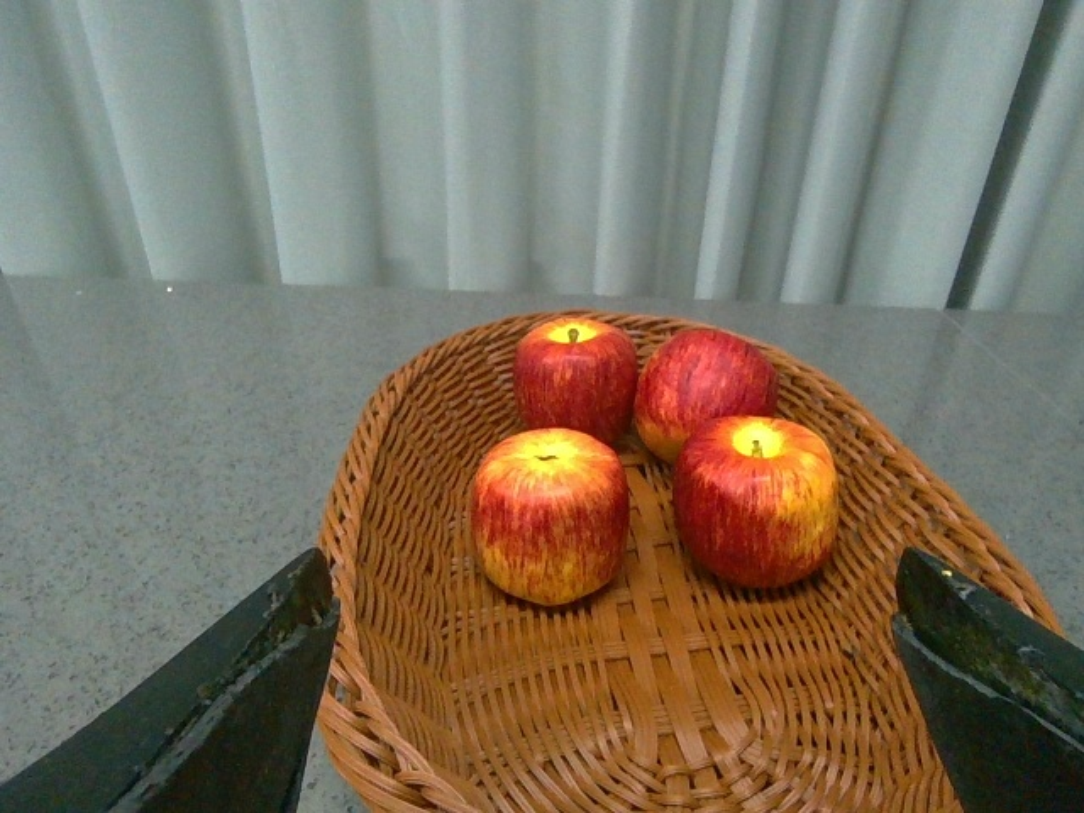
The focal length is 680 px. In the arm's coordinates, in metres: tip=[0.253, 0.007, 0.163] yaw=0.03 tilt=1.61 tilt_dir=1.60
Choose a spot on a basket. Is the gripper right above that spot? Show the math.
Basket: at (365, 508)
Spot straight below the gripper: below the image
Offset right in the image ~ -0.073 m
Offset up in the image ~ 0.132 m
Image right, in the arm's axes = (cos(yaw), sin(yaw)) = (cos(0.03), sin(0.03)) = (1.000, 0.030)
Image up, in the arm's axes = (-sin(yaw), cos(yaw)) = (-0.030, 1.000)
Move = offset right * image right + offset up * image up = -0.073 * (1.000, 0.030) + 0.132 * (-0.030, 1.000) = (-0.077, 0.130) m
Target = tip + move = (0.253, 0.007) + (-0.077, 0.130) = (0.176, 0.137) m
Distance to move = sqrt((-0.077)**2 + 0.130**2) = 0.151 m
Lined up (within 0.02 m)? 0.151 >= 0.02, so no
